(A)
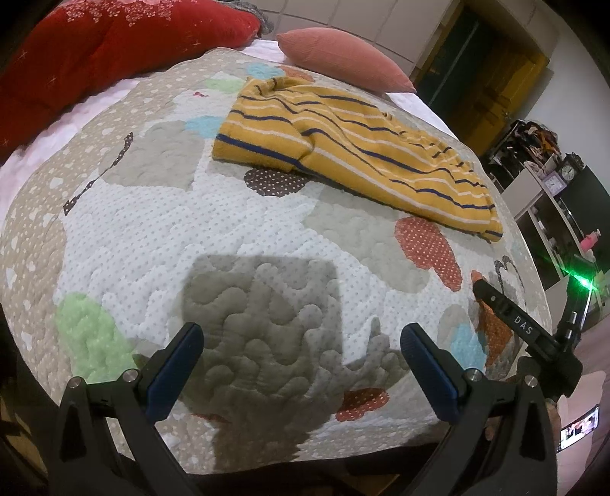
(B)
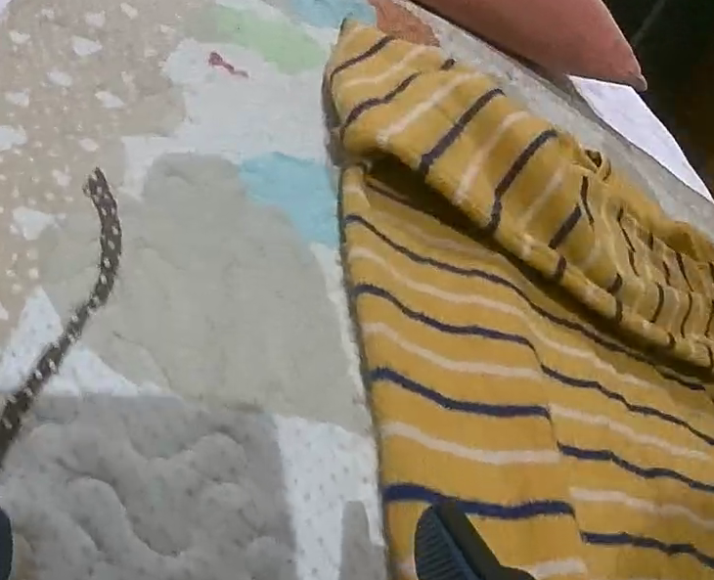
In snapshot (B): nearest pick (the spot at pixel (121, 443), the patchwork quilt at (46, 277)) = the spot at pixel (121, 443)
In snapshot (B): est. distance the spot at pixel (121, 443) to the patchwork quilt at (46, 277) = 60 millimetres
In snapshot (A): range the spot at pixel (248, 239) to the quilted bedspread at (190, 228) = 39 millimetres
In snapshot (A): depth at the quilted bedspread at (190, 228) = 138 millimetres
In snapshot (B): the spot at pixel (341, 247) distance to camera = 253 millimetres
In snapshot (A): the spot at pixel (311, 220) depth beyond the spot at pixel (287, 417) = 69 millimetres
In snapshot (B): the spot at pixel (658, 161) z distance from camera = 754 millimetres
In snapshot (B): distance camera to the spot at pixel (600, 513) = 212 millimetres
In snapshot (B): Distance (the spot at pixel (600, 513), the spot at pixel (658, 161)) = 687 millimetres
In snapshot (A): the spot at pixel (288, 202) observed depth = 183 millimetres
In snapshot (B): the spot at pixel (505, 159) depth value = 322 millimetres
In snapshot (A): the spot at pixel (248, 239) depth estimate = 149 millimetres
